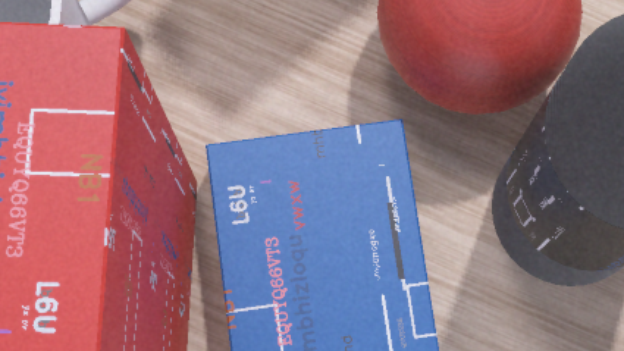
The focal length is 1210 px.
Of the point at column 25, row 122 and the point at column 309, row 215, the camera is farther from the point at column 309, row 215.
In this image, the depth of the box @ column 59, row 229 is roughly 284 millimetres.
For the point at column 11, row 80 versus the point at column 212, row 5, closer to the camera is the point at column 11, row 80.
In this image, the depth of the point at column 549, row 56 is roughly 418 millimetres.
